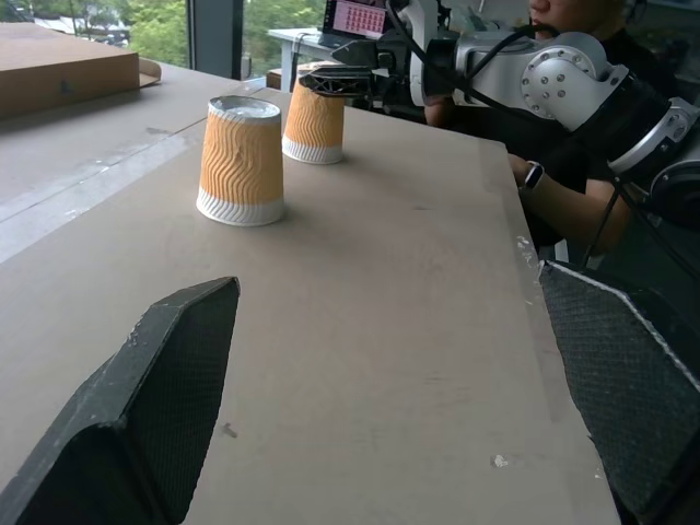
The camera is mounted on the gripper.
the person seen at (569, 186) depth value: 78.8 centimeters
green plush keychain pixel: Green plush keychain not found
